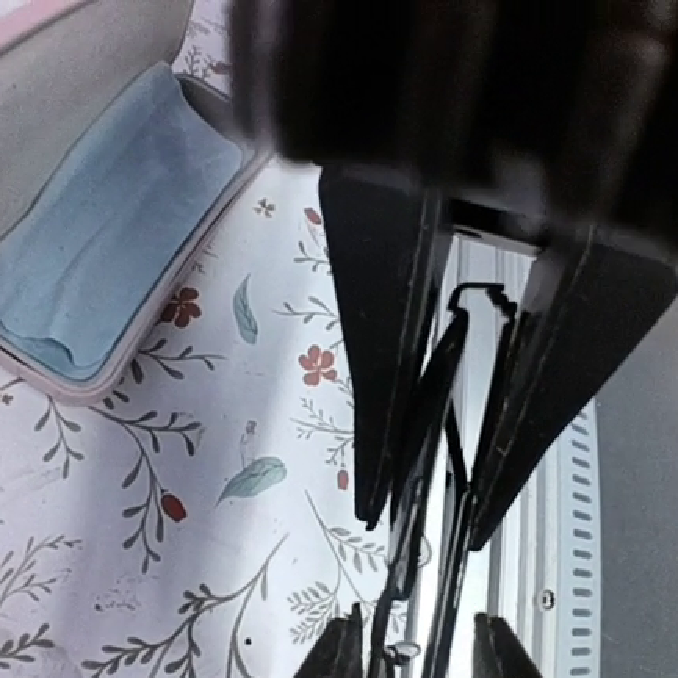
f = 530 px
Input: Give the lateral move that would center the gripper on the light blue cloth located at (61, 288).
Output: 0.125 meters to the left, approximately.
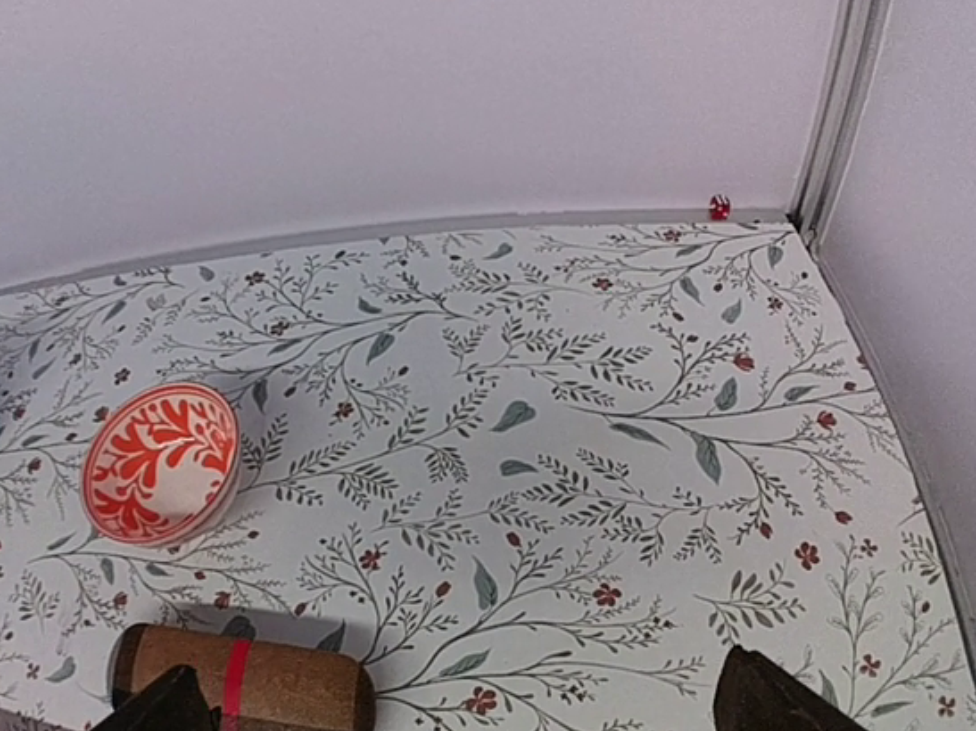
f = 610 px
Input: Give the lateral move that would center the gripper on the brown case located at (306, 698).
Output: 0.075 meters to the left, approximately.
